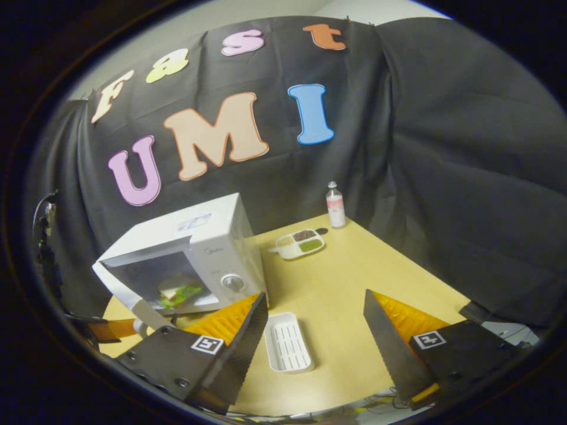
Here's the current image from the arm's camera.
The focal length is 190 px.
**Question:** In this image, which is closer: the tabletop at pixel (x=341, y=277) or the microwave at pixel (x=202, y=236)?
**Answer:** the microwave

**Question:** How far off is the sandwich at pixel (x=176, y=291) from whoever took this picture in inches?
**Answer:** 15.5 inches

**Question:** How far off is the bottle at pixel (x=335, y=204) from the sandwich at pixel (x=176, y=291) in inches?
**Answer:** 23.2 inches

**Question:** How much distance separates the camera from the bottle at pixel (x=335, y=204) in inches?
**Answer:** 25.0 inches

